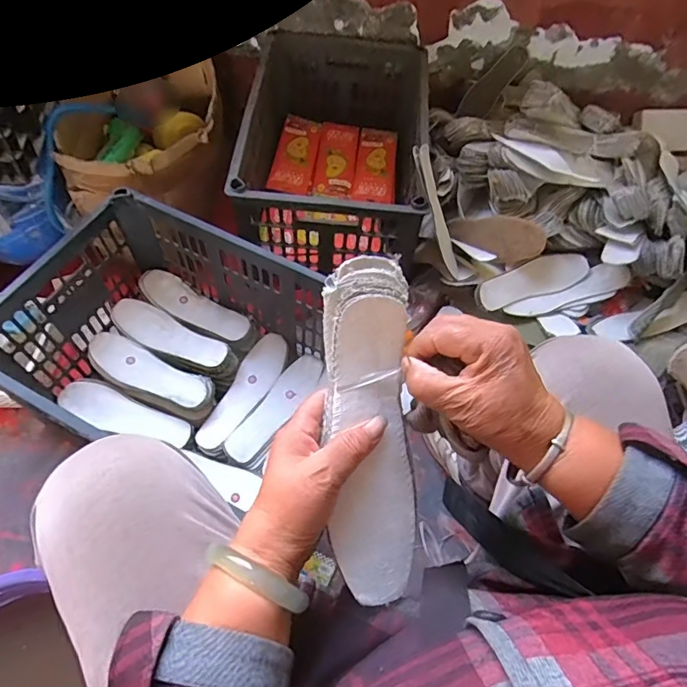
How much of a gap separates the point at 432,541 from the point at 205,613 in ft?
1.866

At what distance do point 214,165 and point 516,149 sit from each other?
590mm

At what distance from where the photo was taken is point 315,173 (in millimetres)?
1097

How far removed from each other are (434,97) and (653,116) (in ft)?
2.048

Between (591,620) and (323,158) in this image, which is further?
(323,158)

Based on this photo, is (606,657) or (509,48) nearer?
(606,657)

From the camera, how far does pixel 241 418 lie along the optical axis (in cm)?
82.2

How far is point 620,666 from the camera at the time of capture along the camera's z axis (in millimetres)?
197

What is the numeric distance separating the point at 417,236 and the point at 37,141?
2.195 feet

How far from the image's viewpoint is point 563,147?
87.3cm

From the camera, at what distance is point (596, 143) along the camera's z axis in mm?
875

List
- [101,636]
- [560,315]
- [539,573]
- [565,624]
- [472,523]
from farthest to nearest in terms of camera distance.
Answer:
[560,315] > [472,523] > [539,573] > [101,636] > [565,624]

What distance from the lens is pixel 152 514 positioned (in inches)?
13.29

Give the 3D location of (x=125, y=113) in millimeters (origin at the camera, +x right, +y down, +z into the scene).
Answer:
(-484, -509, 1053)

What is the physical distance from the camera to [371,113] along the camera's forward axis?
116.3 centimetres

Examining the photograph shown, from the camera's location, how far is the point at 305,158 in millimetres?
1116

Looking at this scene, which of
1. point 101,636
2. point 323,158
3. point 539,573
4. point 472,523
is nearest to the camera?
point 101,636

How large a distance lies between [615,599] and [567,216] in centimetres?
80.1

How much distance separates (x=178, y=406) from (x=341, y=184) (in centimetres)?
61.5

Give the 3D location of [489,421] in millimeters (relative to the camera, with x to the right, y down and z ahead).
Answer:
(91, 48, 293)

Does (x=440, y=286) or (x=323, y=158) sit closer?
(x=440, y=286)

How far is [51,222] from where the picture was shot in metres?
0.867

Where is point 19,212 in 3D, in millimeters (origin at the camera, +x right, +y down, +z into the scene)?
(-574, -231, 840)
